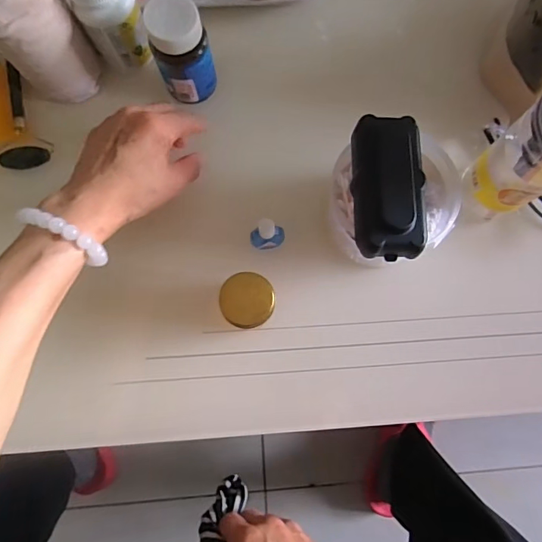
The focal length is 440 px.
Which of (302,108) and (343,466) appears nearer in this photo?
(302,108)

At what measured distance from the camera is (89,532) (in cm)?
76.3

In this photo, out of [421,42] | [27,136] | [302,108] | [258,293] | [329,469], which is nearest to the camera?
[258,293]

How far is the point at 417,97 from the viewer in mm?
485

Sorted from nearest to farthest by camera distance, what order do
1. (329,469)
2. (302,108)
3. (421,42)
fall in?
(421,42), (302,108), (329,469)

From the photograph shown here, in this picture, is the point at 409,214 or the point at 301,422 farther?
the point at 301,422

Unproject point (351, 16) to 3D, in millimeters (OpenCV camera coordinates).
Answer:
(95, -296, 498)

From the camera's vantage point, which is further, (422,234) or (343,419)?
(343,419)

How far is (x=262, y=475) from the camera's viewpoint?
30.77 inches

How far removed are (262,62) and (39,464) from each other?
1.848 feet

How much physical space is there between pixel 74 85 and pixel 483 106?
0.40 meters

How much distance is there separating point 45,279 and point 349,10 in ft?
1.45

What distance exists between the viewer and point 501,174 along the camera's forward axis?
0.32 metres

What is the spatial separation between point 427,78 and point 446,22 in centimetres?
5.8

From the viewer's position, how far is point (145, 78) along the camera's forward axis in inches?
16.96

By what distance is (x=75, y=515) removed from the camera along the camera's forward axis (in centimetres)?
76.6

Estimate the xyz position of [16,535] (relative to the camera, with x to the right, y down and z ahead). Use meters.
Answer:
(-0.285, 0.299, 0.520)

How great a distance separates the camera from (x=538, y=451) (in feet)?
2.64

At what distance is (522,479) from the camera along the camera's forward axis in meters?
0.83

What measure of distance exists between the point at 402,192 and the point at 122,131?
0.684 feet

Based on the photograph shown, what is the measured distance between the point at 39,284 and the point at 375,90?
1.370ft

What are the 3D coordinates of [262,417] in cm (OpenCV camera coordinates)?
(-1.1, 25.8, 77.7)

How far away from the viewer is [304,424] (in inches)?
30.95
